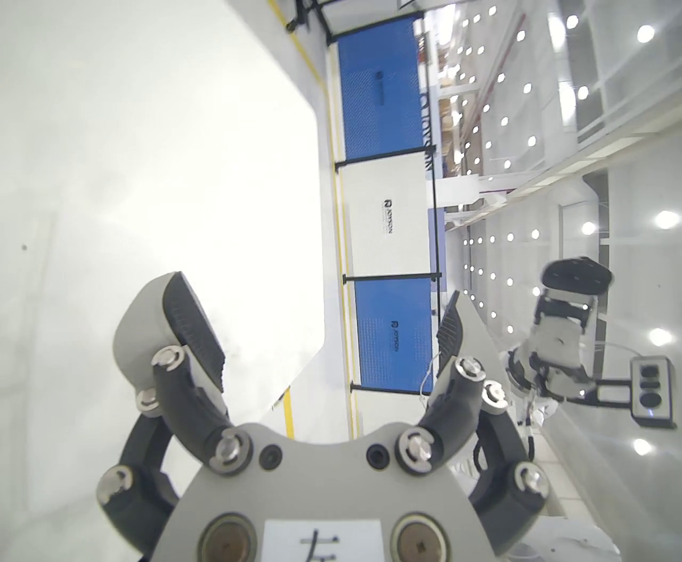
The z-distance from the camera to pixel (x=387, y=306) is 3.20 meters.
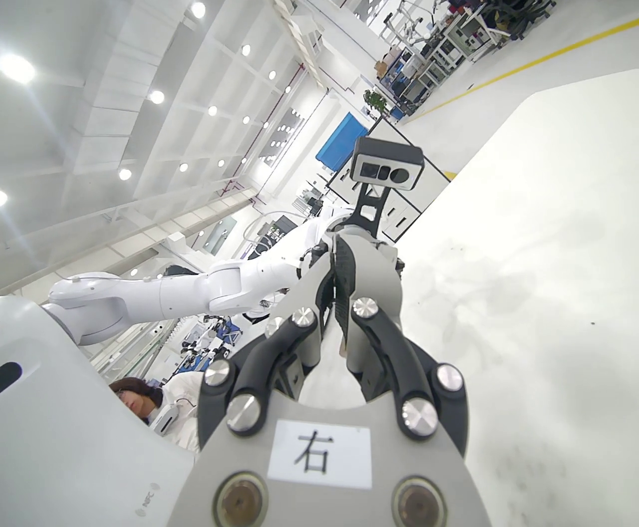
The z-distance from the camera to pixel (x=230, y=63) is 4.16 meters.
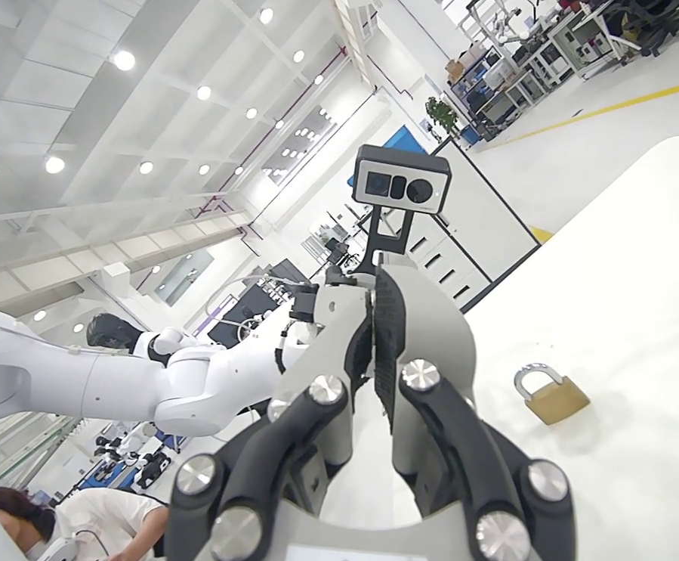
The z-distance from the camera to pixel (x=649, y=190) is 0.44 meters.
